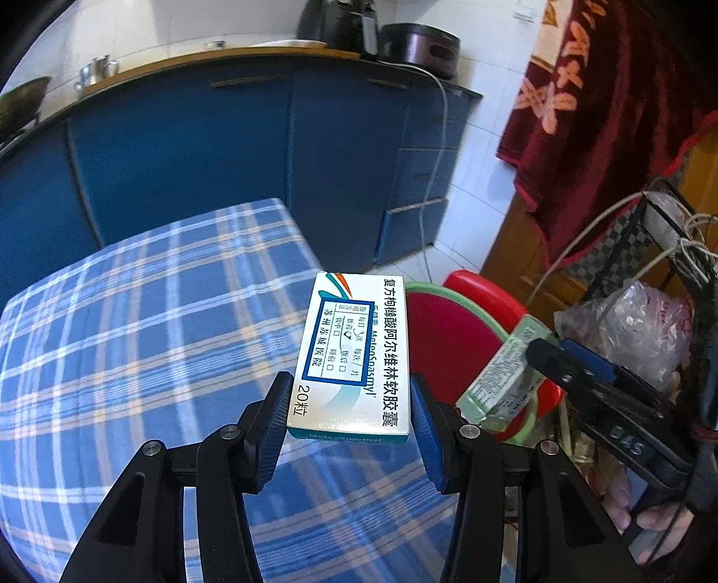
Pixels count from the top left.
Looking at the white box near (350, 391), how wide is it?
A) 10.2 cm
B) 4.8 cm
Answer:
B
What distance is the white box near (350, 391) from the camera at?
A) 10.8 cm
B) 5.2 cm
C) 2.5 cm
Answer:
A
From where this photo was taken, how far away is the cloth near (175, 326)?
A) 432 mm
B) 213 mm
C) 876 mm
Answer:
B
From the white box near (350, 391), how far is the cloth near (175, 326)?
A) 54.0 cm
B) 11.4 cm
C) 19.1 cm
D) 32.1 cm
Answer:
C
